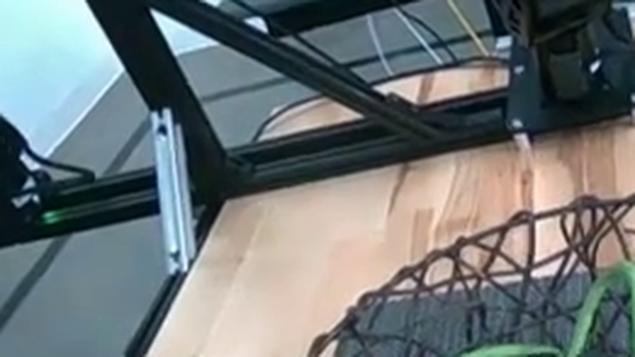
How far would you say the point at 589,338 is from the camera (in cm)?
42.3

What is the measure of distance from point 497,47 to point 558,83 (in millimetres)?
192

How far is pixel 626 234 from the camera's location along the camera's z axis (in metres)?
0.443

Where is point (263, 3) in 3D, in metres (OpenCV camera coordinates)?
(-0.062, -0.231, 1.110)

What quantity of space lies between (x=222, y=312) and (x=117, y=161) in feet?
8.989

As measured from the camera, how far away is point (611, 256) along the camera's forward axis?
43.6 centimetres

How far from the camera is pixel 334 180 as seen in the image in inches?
30.49

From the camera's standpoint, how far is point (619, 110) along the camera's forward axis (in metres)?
0.653

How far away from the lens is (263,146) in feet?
2.758

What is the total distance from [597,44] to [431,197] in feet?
0.660

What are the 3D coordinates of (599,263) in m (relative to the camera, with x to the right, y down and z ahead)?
(0.166, 0.049, 0.441)

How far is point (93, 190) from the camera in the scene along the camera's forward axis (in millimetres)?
909

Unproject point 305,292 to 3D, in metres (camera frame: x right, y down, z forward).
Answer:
(-0.007, 0.092, 0.642)

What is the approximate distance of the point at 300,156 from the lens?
81.7 cm

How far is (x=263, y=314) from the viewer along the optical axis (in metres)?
0.640
